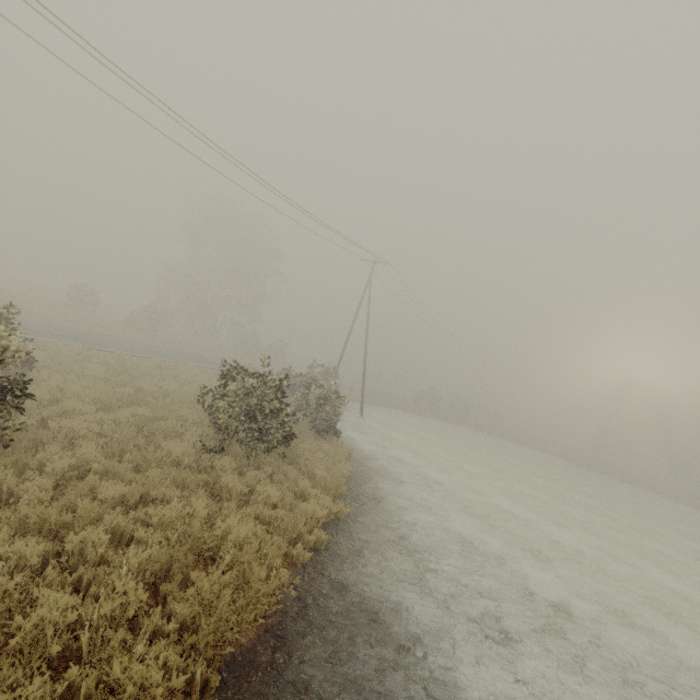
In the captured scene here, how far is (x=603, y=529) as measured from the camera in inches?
656

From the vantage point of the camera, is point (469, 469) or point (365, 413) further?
point (365, 413)

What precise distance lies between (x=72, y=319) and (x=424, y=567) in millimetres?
30176

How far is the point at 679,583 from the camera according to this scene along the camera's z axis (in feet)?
41.3

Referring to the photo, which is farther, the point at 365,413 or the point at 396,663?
the point at 365,413

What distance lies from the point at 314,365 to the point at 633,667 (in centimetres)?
2107

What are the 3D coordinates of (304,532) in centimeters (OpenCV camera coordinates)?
(-89, 359, 690)

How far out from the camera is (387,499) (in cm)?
1102

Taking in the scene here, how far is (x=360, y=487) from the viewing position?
1127 centimetres

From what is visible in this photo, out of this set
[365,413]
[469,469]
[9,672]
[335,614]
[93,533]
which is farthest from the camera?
[365,413]

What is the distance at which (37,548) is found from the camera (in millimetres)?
4316

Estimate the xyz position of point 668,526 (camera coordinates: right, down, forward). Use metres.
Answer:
(20.18, 11.18, 22.16)

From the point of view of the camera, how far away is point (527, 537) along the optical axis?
12.0 meters

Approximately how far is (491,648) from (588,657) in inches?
89.6

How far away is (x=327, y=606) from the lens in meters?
5.52

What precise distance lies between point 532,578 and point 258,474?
7483 mm

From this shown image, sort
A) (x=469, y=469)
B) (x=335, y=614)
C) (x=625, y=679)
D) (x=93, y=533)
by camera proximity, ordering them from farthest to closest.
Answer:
(x=469, y=469) → (x=625, y=679) → (x=335, y=614) → (x=93, y=533)

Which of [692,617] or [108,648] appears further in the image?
[692,617]

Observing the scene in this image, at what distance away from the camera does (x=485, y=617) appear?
6.66 meters

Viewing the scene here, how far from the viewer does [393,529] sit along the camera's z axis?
9016mm

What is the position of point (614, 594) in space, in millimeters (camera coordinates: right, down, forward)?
(7329, 6782, 9711)
